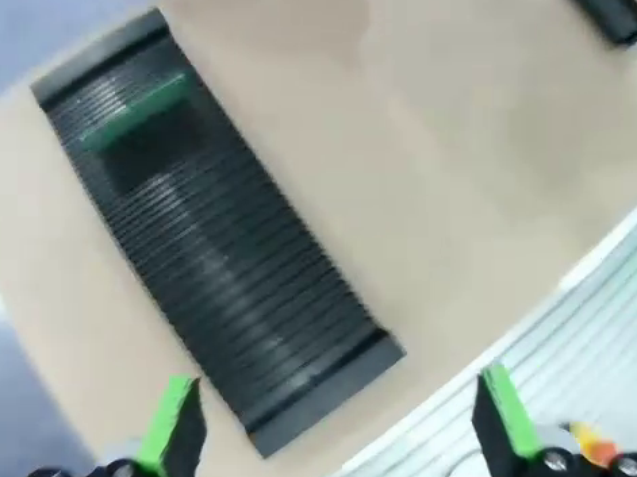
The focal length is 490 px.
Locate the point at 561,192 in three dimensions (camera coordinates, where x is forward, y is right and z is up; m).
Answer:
(0.584, 0.316, 0.061)

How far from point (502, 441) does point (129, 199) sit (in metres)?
0.47

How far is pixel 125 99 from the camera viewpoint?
51.6 cm

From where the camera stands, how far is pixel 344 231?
54.0 cm

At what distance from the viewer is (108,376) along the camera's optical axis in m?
0.48

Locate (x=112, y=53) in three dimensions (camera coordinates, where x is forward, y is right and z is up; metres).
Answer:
(0.504, -0.238, 0.212)

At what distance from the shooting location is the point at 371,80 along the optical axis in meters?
0.58

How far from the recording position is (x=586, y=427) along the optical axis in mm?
641

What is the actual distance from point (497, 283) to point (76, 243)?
1.580 feet

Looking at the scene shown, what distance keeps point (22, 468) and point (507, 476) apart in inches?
65.47

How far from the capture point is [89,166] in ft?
1.64

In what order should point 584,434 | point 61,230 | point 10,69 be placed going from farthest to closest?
1. point 10,69
2. point 584,434
3. point 61,230

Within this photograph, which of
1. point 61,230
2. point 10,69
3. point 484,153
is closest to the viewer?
point 61,230

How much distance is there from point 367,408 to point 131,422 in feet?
0.84

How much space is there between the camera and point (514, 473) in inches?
3.81

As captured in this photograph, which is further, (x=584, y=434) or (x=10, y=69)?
(x=10, y=69)

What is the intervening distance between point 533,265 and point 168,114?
1.523ft

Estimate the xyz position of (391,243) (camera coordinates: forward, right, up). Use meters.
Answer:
(0.544, 0.081, -0.006)

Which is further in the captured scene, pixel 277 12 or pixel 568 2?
pixel 568 2

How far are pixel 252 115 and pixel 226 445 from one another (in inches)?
14.48

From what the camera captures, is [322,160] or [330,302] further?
[322,160]

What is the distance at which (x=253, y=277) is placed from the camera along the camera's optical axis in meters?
0.50

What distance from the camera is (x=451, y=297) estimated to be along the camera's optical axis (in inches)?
21.24
